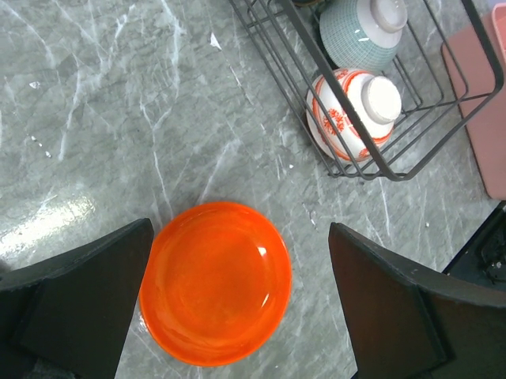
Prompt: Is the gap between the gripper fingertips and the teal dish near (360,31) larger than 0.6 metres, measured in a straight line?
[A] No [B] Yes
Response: [A] No

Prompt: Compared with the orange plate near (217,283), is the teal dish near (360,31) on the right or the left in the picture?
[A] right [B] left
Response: [A] right

